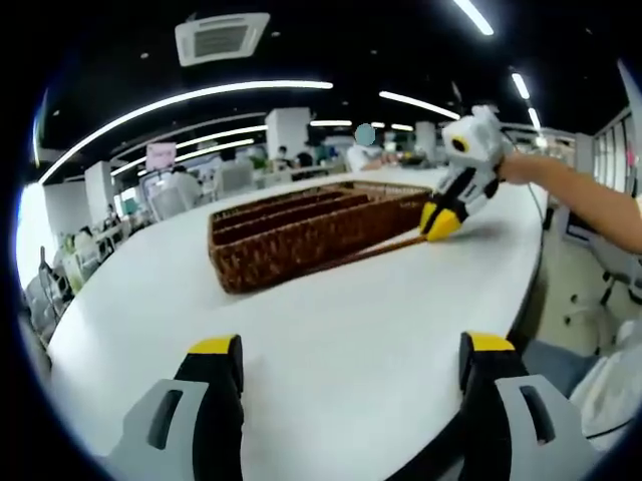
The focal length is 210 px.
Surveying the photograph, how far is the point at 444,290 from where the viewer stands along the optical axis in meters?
0.169

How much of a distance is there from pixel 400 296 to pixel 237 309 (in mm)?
147

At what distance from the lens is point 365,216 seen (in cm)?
26.5

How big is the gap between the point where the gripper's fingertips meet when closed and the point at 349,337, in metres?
0.019

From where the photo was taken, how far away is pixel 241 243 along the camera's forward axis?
0.185 metres

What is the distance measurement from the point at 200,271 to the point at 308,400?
0.246 meters

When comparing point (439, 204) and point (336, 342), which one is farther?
point (439, 204)

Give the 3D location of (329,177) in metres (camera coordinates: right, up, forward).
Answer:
(-0.066, 0.402, 1.191)

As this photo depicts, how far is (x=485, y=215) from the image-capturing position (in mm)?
341

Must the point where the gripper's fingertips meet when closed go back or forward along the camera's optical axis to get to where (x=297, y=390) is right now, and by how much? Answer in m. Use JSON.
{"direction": "back", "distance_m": 0.025}

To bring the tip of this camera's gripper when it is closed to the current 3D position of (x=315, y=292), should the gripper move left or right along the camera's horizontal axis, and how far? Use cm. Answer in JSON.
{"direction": "left", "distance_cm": 2.1}

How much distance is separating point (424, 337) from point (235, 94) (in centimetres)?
460.4

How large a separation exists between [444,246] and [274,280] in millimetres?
208

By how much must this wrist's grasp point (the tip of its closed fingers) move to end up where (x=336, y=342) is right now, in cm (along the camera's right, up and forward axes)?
(0.0, -1.4, 0.9)

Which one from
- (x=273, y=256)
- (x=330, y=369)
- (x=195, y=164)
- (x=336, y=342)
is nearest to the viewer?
(x=330, y=369)

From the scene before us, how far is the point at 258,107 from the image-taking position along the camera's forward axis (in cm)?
360.5

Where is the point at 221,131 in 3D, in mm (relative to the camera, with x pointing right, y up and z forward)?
(-2853, 2744, 3924)

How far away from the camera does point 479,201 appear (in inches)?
8.90

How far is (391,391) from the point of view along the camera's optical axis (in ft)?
0.307

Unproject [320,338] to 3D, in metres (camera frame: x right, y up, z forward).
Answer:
(-0.014, -0.064, 0.138)

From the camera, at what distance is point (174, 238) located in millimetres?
430

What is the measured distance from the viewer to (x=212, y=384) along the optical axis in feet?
0.196

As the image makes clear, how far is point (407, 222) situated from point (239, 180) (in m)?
2.325

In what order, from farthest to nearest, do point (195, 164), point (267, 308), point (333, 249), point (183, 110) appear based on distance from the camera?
point (195, 164) → point (183, 110) → point (333, 249) → point (267, 308)

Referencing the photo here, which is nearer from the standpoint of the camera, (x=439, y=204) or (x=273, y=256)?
(x=273, y=256)

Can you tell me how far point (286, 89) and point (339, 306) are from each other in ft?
14.945

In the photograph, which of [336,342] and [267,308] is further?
[267,308]
